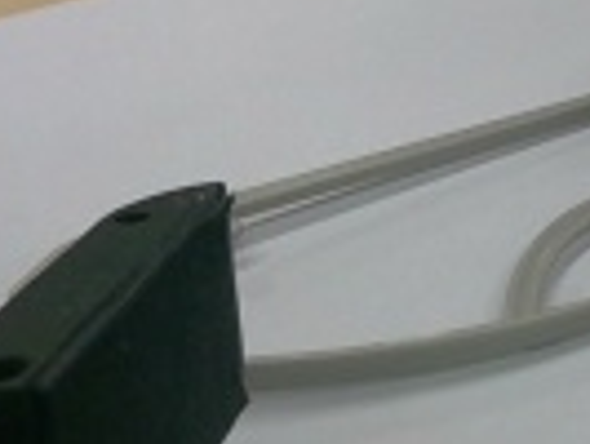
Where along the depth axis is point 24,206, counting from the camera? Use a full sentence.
From the viewpoint of this photo, point 24,206 is 342 mm away.
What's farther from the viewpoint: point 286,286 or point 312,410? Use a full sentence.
Of point 286,286 and point 312,410, the one with the larger depth is point 286,286.
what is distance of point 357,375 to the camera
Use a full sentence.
From the viewpoint of this photo, point 357,375 is 261 mm away.
